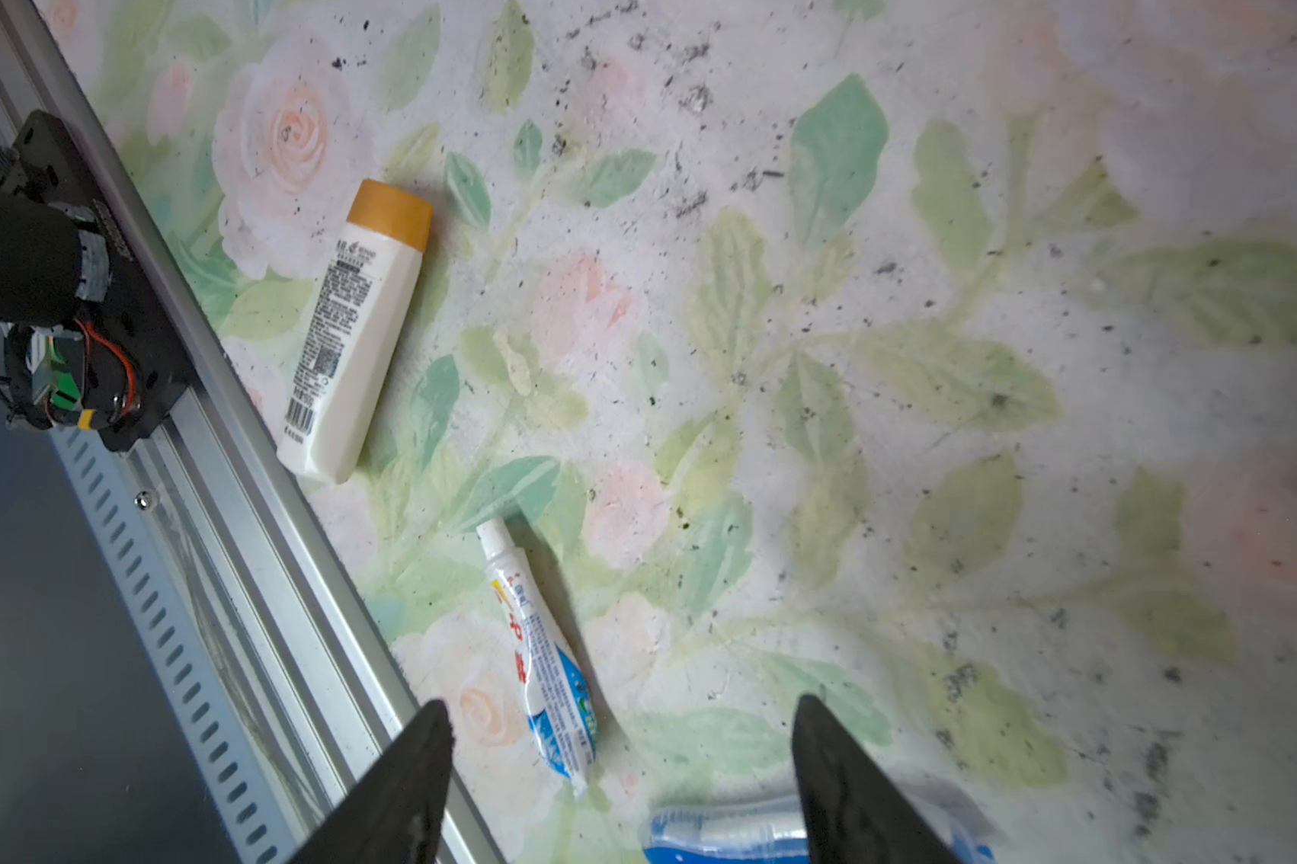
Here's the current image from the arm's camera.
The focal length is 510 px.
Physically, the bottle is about 11.7cm in length.
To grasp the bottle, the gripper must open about 3.5cm.
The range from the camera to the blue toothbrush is 17.7cm.
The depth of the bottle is 20.8cm.
